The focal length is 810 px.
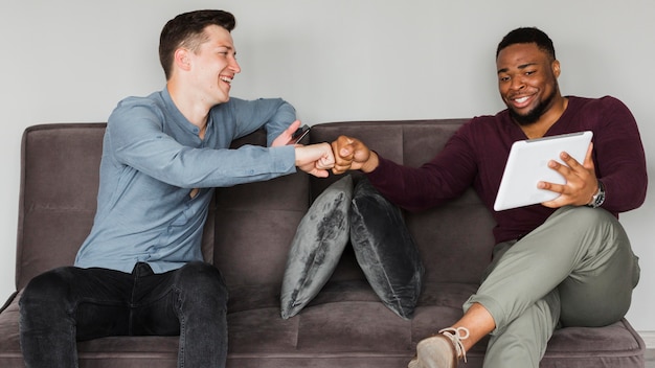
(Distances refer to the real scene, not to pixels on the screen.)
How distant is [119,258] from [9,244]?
1.10 meters

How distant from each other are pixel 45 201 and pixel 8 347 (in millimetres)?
721

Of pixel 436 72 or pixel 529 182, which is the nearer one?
pixel 529 182

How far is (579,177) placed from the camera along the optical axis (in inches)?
87.7

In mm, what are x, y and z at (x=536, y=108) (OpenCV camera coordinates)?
(706, -256, 2740)

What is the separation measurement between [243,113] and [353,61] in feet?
2.14

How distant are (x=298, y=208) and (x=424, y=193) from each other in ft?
1.54

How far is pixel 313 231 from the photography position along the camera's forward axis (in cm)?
256

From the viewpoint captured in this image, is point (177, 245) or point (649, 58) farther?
point (649, 58)

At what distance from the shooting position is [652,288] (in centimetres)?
339

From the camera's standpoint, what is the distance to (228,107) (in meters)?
2.84

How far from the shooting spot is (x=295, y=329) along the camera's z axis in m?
2.43

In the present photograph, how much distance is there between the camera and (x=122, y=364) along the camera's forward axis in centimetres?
227

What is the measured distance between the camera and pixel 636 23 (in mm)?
3281

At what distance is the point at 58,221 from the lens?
289cm

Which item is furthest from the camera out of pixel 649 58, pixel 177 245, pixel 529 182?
pixel 649 58

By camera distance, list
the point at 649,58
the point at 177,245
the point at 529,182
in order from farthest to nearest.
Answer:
the point at 649,58 > the point at 177,245 > the point at 529,182

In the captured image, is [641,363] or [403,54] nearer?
[641,363]

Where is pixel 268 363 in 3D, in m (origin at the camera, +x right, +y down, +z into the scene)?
(-0.17, 0.51, 2.29)

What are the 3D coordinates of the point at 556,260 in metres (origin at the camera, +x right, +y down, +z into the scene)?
(0.61, 0.21, 2.17)

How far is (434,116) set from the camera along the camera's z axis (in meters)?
3.34

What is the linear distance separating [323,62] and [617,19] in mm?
1206

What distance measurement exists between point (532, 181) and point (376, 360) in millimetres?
660
